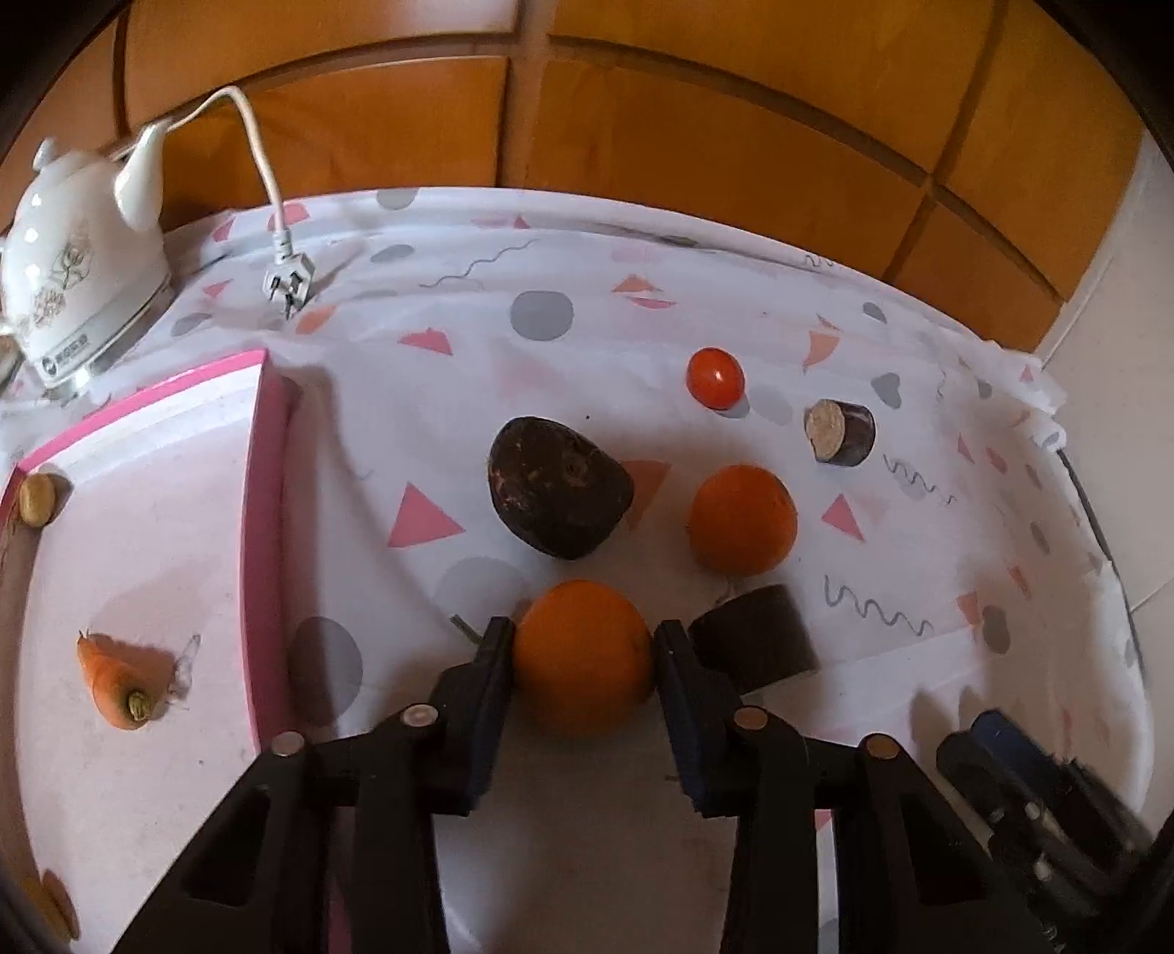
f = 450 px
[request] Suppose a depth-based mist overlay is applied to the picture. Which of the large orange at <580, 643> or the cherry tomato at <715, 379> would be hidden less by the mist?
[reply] The large orange
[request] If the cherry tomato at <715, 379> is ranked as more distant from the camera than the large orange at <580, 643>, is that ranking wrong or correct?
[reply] Correct
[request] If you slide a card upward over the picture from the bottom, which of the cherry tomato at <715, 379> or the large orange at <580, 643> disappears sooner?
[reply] The large orange
